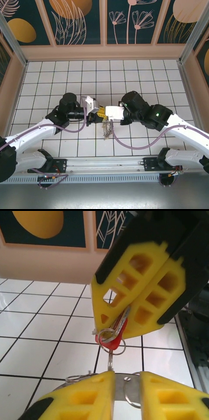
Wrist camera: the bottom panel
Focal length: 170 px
Is the red tag at pixel 115,343 left or right of the gripper, and by how much in mm? No need to be exact.
Answer: Left by 7 millimeters
To have my jaws aim straight at the red tag at pixel 115,343, which way in my camera view: up or down?
Answer: Up
What's the distance to the red tag at pixel 115,343 from the camera position in mm? No need to be exact.
Answer: About 99 millimeters
